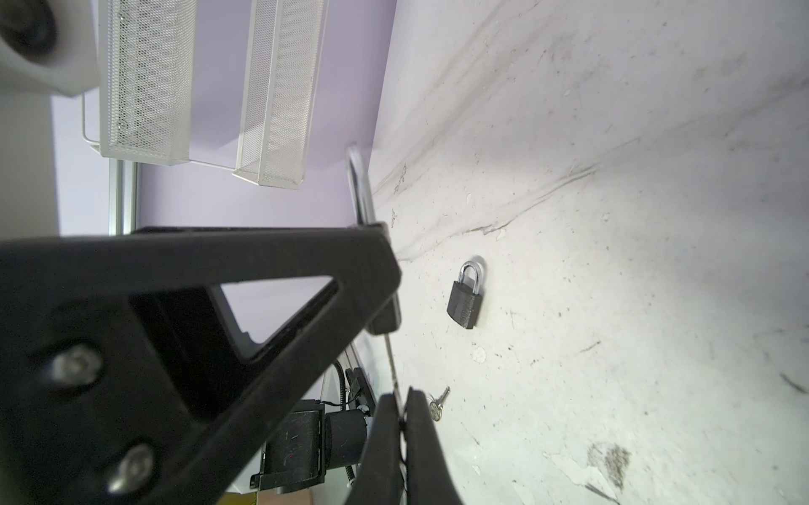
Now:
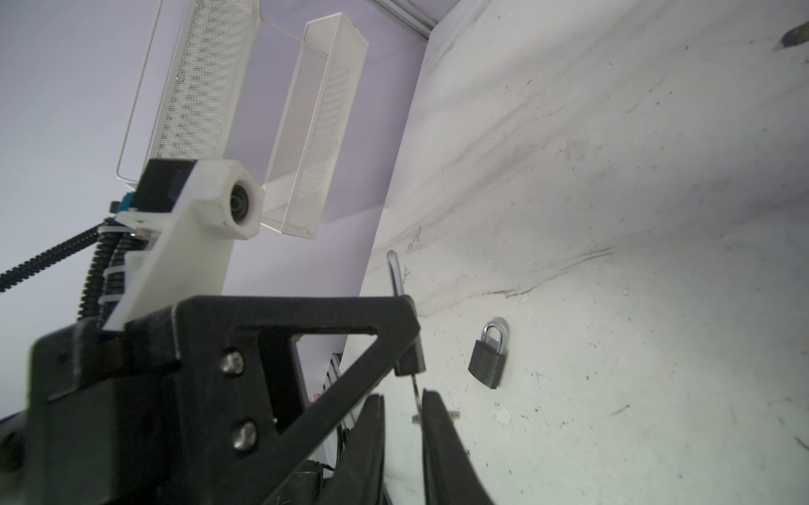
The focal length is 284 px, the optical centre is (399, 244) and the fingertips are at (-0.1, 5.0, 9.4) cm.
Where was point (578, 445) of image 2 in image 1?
[547, 382]
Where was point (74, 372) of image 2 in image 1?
out of view
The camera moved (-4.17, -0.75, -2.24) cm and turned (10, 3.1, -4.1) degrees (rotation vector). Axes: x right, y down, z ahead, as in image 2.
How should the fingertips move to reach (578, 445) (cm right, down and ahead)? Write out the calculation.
In image 1: (547, 382)
Lens distortion: small
With the camera's turn undone = (547, 382) rotated by (-10, -3.1, 4.1) degrees = (530, 456)
Parallax in x = 530 - 578 = -48 px
Pixels from centre = 530 - 399 = 131 px
Depth = (focal length × move right - pixels from centre × move ahead) / parallax = (284 × (-4.17) - 131 × (-2.24)) / (-48) = (-1184.28 - (-293.44)) / (-48) = -890.84 / (-48) = 18.6 cm
Right of the camera ≈ 11.8 cm
Down from the camera ≈ 12.4 cm
Offset = (right, down, depth) - fingertips = (11.8, 12.4, 18.6) - (-0.1, 5.0, 9.4) = (11.9, 7.4, 9.2) cm
Between the fingers? no
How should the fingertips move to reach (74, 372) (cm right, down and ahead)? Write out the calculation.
In image 1: out of view, so can't triangulate
Depth by eye ≈ 7.6 cm
Right of the camera ≈ -8.7 cm
Down from the camera ≈ 3.2 cm
Offset = (right, down, depth) - fingertips = (-8.7, 3.2, 7.6) - (-0.1, 5.0, 9.4) = (-8.6, -1.8, -1.8) cm
Between the fingers? no
